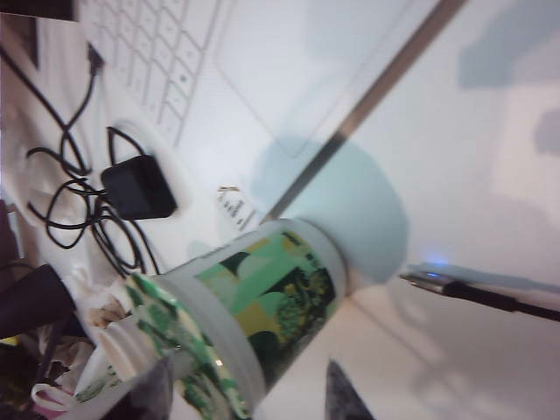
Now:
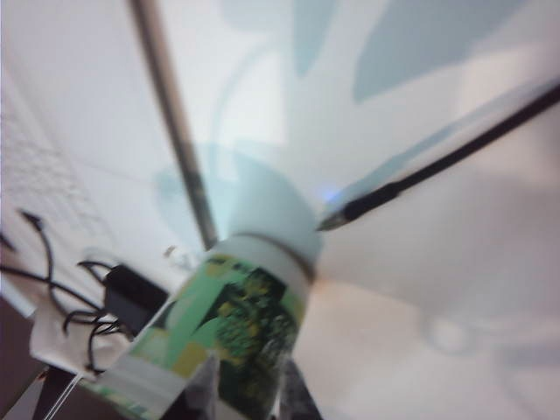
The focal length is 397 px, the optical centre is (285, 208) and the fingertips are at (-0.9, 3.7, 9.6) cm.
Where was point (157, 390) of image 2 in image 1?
[216, 328]
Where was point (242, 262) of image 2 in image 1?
[314, 256]
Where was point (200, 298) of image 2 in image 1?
[273, 266]
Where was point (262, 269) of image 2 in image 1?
[326, 271]
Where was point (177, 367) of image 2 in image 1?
[239, 318]
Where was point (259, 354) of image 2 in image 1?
[296, 342]
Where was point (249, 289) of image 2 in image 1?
[312, 283]
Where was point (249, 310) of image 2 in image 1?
[306, 301]
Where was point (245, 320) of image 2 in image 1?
[300, 308]
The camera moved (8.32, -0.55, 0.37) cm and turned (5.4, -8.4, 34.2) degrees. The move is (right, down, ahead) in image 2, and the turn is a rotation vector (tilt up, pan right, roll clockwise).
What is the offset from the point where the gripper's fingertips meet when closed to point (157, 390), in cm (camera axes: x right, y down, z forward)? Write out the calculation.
In image 1: (216, 328)
Lens distortion: small
Corrected for the turn = (216, 328) rotated by (-5.4, 8.4, -34.2) degrees = (363, 370)
Shift in x = 363 − 157 = 206 px
Pixels from centre = 363 − 285 = 78 px
Depth = (focal length × move right − pixels from centre × move ahead) / shift = (397 × 8.32 − 78 × 0.37) / 206 = (3303.04 − 28.86) / 206 = 3274.18 / 206 = 15.9 cm
Right of the camera = (x − centre x) × depth / focal length = (157 − 285) × 15.9 / 397 = -5.1 cm
Down from the camera = (y − centre y) × depth / focal length = (390 − 208) × 15.9 / 397 = 7.3 cm
Offset = (right, down, depth) − fingertips = (-5.1, 7.3, 15.9) − (-0.9, 3.7, 9.6) = (-4.2, 3.6, 6.3) cm
Between the fingers? no
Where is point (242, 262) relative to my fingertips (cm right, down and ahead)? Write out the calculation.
In image 1: (314, 256)
Lens distortion: small
Corrected for the turn = (314, 256) rotated by (-5.4, 8.4, -34.2) degrees = (405, 251)
Shift in x = 405 − 242 = 163 px
Pixels from centre = 405 − 285 = 120 px
Depth = (focal length × move right − pixels from centre × move ahead) / shift = (397 × 8.32 − 120 × 0.37) / 163 = (3303.04 − 44.4) / 163 = 3258.64 / 163 = 20.0 cm
Right of the camera = (x − centre x) × depth / focal length = (242 − 285) × 20.0 / 397 = -2.2 cm
Down from the camera = (y − centre y) × depth / focal length = (262 − 208) × 20.0 / 397 = 2.7 cm
Offset = (right, down, depth) − fingertips = (-2.2, 2.7, 20.0) − (-0.9, 3.7, 9.6) = (-1.3, -1.0, 10.4) cm
Between the fingers? no
